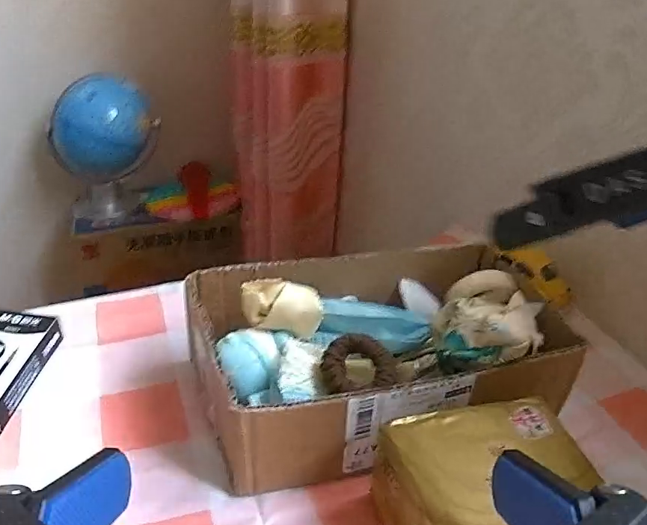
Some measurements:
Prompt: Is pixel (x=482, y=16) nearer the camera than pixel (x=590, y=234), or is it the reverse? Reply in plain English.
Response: pixel (x=590, y=234)

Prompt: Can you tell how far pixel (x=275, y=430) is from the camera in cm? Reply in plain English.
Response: I'd say 26.7 cm.

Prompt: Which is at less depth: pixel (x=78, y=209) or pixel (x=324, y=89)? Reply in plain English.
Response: That would be pixel (x=324, y=89).

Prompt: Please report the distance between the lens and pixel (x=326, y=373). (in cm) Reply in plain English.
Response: About 31.2 cm from the camera.

